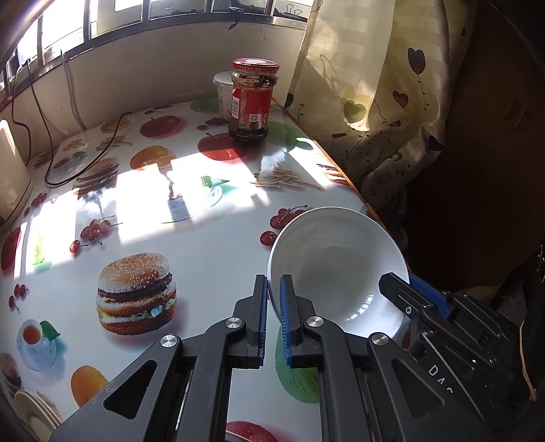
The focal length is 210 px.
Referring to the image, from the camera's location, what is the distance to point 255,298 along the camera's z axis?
9.7cm

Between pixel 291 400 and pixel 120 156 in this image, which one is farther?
pixel 120 156

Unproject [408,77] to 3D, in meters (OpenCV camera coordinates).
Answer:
(0.323, -0.355, 0.311)

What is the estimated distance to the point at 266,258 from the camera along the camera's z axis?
211mm

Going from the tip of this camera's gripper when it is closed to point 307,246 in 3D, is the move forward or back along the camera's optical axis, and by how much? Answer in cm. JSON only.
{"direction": "forward", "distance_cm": 2.7}

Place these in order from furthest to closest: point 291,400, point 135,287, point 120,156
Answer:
point 120,156, point 135,287, point 291,400

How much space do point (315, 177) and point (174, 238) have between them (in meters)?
0.21

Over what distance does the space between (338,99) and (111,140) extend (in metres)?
0.46

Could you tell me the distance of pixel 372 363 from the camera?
60mm

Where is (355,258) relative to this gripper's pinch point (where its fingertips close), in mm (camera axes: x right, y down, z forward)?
(71, -9, 33)

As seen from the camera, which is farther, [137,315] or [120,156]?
[120,156]

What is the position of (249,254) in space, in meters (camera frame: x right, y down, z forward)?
(-0.021, 0.027, 0.210)

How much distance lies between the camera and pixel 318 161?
0.32 meters

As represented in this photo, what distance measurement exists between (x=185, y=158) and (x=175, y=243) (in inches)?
5.65

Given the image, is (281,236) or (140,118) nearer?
(281,236)

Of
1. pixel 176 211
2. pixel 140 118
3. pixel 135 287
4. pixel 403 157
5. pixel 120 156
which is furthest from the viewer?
pixel 403 157

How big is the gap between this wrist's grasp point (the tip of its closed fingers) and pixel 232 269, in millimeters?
78

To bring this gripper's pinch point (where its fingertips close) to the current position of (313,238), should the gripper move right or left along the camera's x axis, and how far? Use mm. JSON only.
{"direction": "right", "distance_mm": 33}

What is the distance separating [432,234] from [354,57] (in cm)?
69.3

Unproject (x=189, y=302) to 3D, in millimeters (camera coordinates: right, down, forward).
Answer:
(-75, 68, 172)

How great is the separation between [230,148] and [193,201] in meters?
0.12

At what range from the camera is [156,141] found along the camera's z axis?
298mm

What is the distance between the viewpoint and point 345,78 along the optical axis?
0.33 meters

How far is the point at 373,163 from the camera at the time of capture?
1.438 ft

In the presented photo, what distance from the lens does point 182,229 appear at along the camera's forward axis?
214 mm

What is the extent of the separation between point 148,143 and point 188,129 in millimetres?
79

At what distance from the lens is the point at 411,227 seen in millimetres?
705
